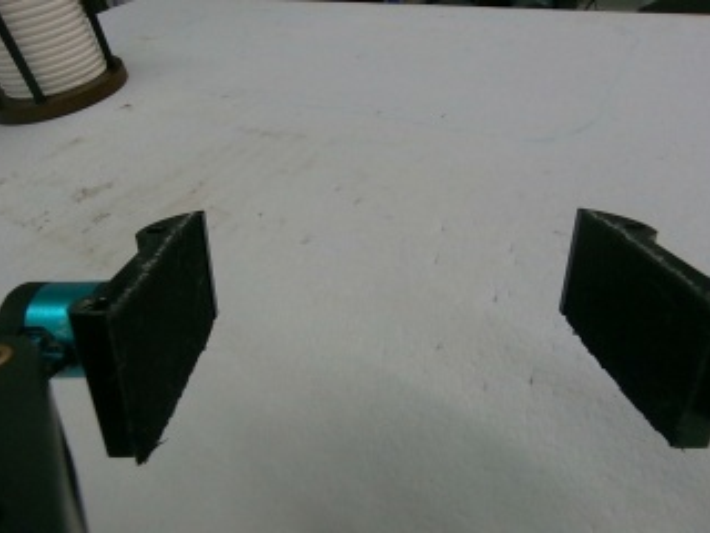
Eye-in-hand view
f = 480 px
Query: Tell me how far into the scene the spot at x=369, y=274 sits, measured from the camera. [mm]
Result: Roughly 183 mm from the viewpoint.
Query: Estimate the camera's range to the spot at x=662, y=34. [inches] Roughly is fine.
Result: Approximately 12 in.
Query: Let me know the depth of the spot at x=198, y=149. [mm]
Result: The spot at x=198, y=149 sits about 275 mm away.
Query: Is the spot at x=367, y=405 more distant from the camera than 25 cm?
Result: No.
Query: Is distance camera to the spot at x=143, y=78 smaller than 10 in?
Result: No.
